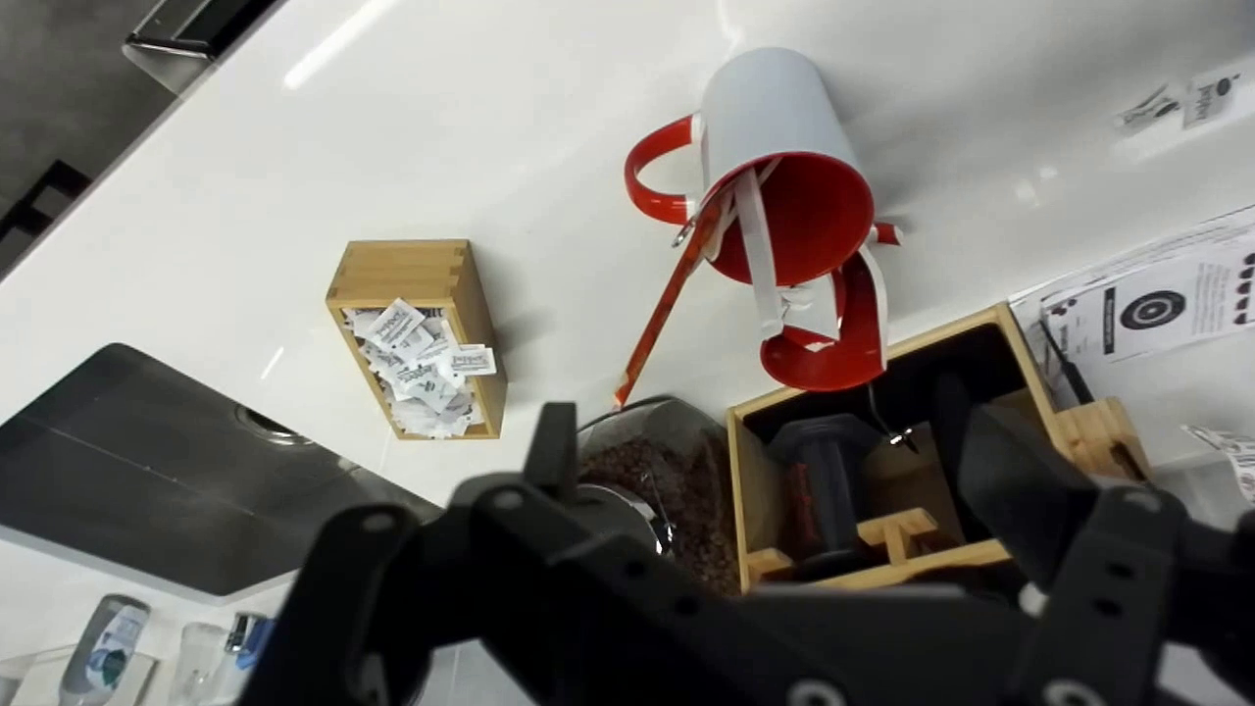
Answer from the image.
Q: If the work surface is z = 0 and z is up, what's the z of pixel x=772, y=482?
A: roughly 6.5 centimetres
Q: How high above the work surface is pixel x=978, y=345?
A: roughly 1.5 centimetres
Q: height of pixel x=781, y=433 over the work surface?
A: roughly 3.4 centimetres
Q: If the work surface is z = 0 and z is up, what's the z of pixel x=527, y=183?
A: roughly 0.0 centimetres
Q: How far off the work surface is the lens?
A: roughly 39.7 centimetres
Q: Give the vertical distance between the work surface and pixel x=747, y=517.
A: roughly 11.3 centimetres
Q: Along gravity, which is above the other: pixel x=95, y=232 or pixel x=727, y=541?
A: pixel x=727, y=541
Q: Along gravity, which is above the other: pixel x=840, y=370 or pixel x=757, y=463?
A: pixel x=840, y=370
